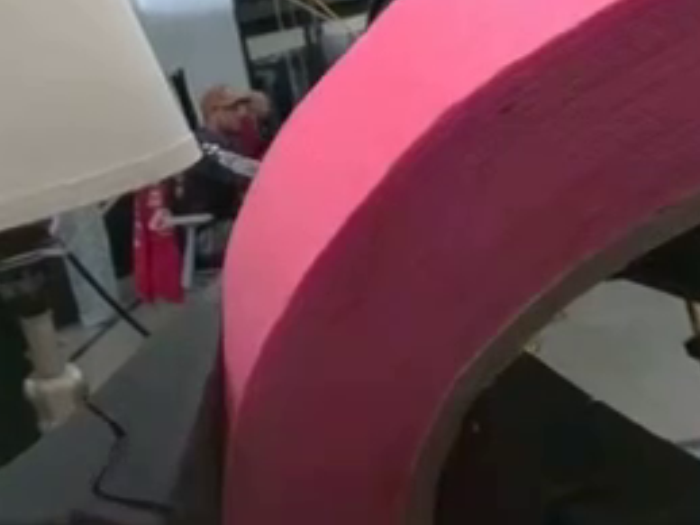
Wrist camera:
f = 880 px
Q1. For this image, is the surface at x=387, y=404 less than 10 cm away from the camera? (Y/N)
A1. Y

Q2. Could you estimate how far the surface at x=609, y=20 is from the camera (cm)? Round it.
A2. 6 cm

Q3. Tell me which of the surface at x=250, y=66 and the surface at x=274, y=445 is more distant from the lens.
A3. the surface at x=250, y=66

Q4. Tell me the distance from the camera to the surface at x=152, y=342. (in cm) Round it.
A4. 9 cm

